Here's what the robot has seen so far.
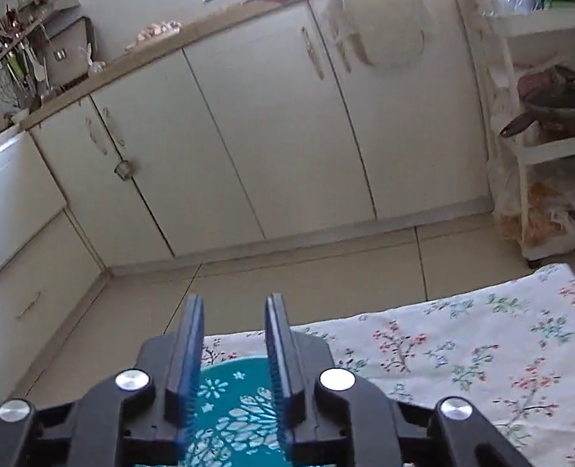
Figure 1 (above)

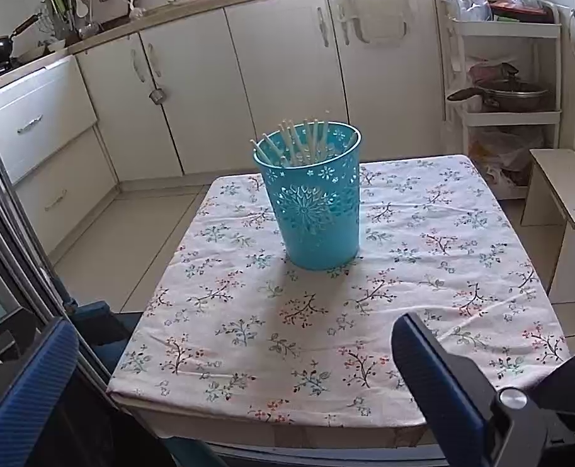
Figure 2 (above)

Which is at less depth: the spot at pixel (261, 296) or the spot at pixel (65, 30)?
The spot at pixel (261, 296)

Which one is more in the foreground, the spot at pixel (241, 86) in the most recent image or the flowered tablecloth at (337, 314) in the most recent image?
The flowered tablecloth at (337, 314) in the most recent image

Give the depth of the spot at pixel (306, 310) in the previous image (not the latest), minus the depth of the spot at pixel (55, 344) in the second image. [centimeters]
95.7 cm

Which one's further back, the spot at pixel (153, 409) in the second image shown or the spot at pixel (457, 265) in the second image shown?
The spot at pixel (457, 265) in the second image shown

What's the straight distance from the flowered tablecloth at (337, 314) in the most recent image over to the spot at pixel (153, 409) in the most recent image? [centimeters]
22.5 cm

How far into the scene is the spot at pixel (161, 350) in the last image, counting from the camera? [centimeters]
41.8 cm

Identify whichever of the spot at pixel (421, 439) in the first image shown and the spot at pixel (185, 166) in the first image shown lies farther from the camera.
The spot at pixel (185, 166) in the first image shown

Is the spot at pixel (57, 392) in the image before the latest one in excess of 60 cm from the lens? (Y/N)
Y

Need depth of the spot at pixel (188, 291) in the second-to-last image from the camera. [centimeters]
129.1 cm

